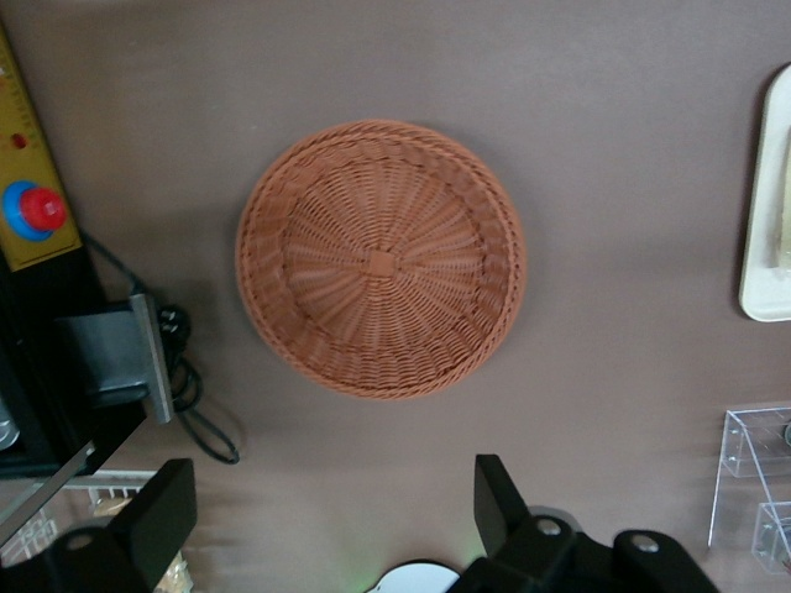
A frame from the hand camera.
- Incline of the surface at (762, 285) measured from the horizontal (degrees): 7
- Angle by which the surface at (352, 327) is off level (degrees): 2
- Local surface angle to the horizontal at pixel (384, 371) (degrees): 53
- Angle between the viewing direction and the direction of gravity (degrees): 21
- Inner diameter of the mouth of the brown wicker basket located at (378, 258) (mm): 273
